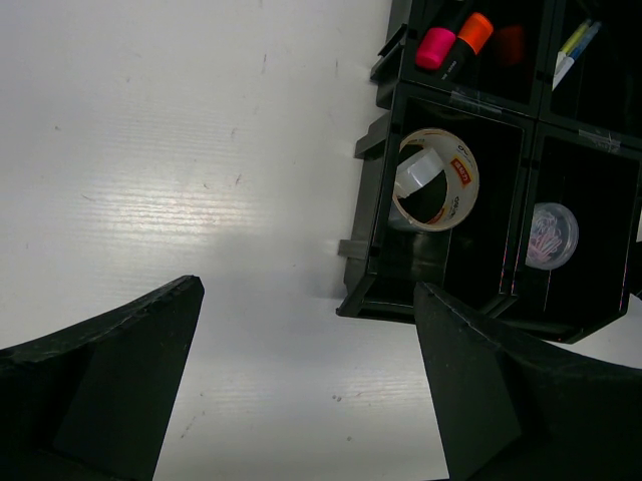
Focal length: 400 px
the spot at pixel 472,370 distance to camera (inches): 4
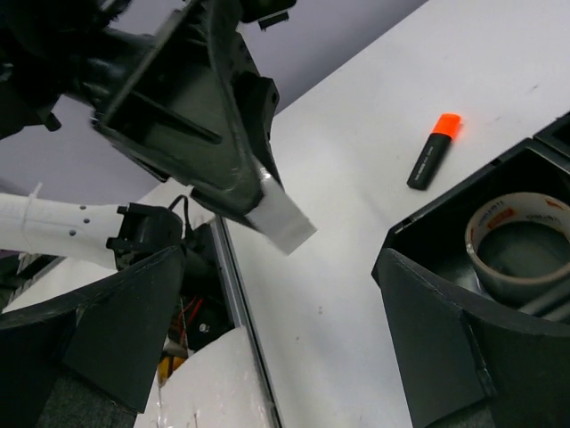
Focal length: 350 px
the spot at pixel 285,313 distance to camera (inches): 16
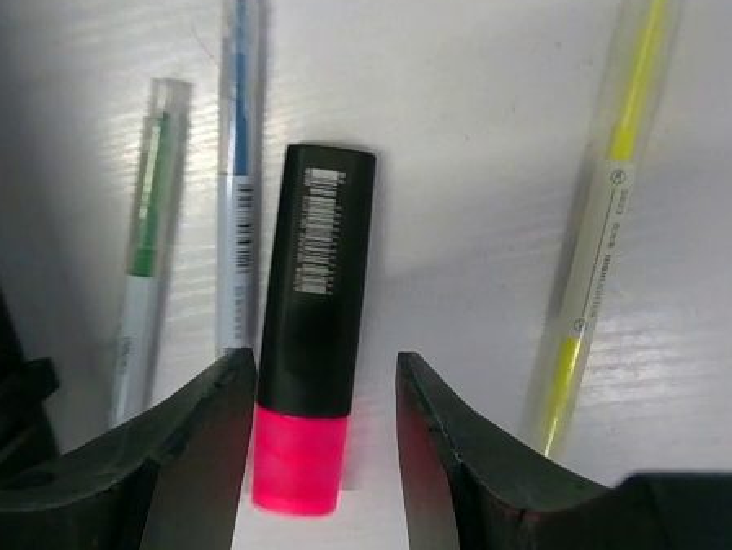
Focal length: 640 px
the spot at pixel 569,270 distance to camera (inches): 7
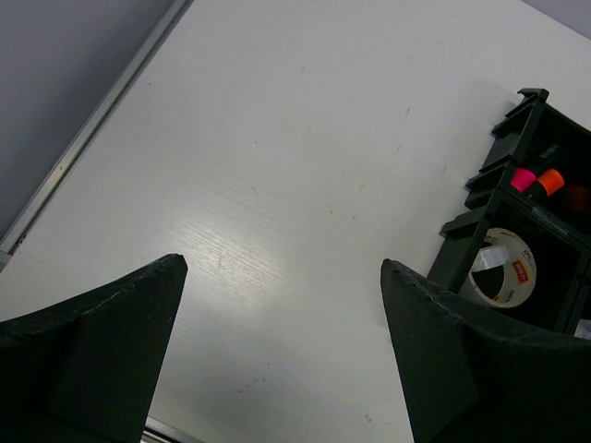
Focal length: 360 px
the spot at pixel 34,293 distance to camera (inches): 13
